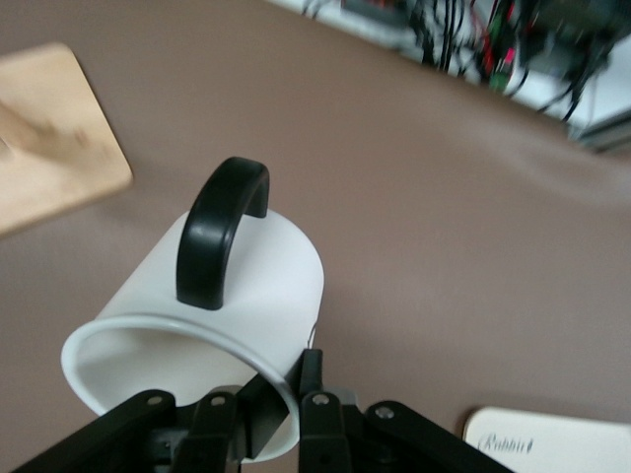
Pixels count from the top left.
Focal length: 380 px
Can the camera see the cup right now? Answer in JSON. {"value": true}
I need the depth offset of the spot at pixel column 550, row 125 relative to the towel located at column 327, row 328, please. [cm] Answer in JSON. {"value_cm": null}
